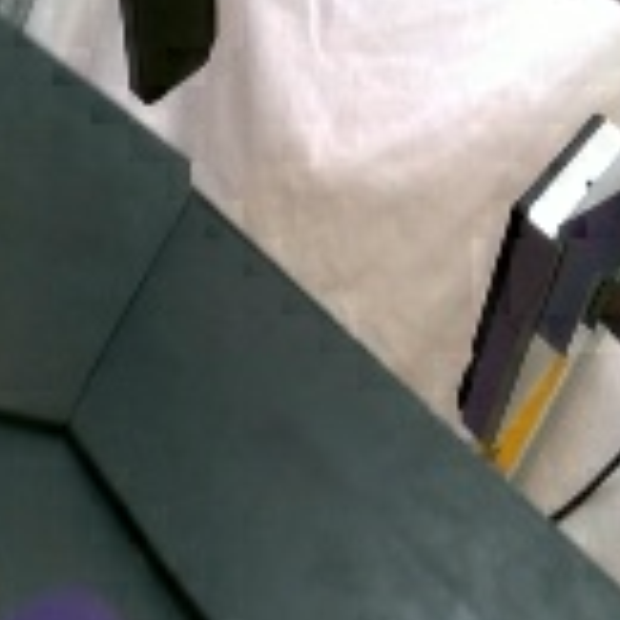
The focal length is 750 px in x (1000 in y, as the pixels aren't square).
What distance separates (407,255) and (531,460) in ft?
0.538

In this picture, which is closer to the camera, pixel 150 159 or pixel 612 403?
pixel 612 403

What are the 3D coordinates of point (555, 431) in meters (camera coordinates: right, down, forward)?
(0.192, 0.072, 0.593)

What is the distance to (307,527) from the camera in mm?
466

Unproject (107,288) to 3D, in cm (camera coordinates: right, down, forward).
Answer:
(-15.3, -1.2, 55.7)

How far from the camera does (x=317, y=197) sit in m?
0.692

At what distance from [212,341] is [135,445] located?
0.090 m

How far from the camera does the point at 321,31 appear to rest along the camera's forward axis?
2.414ft

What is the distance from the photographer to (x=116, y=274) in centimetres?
56.7

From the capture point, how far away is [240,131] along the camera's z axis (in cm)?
74.9

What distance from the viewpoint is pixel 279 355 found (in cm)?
55.2

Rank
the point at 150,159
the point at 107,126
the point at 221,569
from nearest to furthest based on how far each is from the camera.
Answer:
1. the point at 221,569
2. the point at 107,126
3. the point at 150,159

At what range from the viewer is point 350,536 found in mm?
464

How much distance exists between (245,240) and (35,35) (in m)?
0.486

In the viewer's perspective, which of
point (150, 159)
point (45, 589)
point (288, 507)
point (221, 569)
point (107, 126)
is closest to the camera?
point (45, 589)

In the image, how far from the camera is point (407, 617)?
1.424ft

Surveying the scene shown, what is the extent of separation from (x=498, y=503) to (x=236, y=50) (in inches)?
17.90

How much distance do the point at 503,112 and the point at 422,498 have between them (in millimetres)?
276

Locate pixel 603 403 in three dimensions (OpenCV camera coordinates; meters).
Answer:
(0.223, 0.054, 0.580)

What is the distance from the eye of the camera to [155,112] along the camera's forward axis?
33.04 inches

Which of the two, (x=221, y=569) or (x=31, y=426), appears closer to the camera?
(x=221, y=569)

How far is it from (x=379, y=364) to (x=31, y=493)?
0.831 ft

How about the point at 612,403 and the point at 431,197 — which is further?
the point at 431,197
